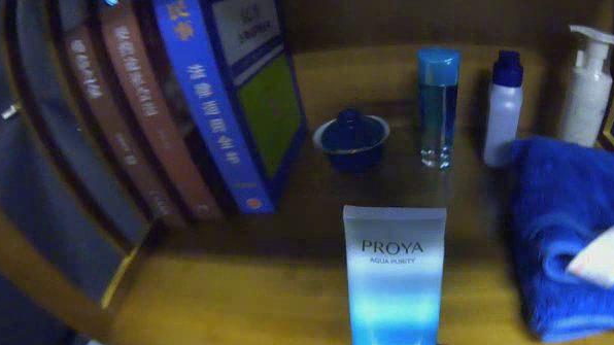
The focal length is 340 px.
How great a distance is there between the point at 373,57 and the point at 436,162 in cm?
16.3

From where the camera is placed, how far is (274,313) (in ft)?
0.800

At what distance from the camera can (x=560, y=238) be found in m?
0.151

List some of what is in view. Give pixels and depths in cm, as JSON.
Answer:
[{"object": "blue-and-white plastic tube", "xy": [394, 319], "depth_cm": 10.3}, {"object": "wooden bench", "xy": [244, 309], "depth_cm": 25.4}]

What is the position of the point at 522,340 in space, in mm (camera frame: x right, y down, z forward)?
(140, 129, 165)

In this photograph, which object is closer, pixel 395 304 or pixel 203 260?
pixel 395 304

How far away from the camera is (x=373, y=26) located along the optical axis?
1.151 ft

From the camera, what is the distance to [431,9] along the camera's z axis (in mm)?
319

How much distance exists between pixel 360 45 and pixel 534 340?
14.95 inches

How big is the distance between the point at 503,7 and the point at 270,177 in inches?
13.01

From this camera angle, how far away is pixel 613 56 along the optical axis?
0.852 ft

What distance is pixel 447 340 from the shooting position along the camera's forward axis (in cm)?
18.6

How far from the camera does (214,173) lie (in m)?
0.334

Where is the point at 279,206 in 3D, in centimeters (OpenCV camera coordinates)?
(-2.9, 3.9, 34.7)

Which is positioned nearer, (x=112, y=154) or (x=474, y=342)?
(x=474, y=342)

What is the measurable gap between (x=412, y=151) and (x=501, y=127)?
0.358 ft

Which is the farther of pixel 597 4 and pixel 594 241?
pixel 597 4

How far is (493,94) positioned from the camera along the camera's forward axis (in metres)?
0.279
